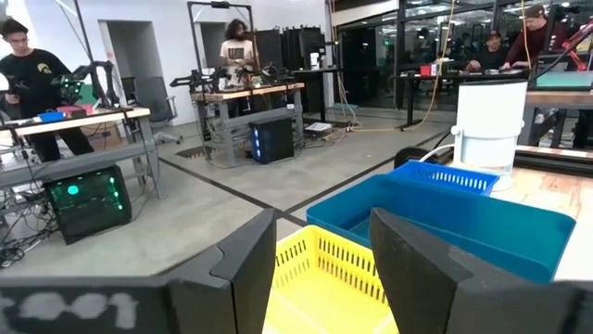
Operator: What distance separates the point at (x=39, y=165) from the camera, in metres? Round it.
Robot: 2.16 m.
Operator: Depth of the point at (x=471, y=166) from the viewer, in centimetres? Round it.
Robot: I'd estimate 55 cm.
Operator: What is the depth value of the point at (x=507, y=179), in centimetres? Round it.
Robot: It's about 55 cm away.
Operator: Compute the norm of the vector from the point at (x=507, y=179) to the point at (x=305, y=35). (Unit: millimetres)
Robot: The distance is about 3524 mm.
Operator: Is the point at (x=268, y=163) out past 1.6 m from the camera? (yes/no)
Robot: Yes.
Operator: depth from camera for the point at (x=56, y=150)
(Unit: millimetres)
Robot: I'd estimate 2490 mm.
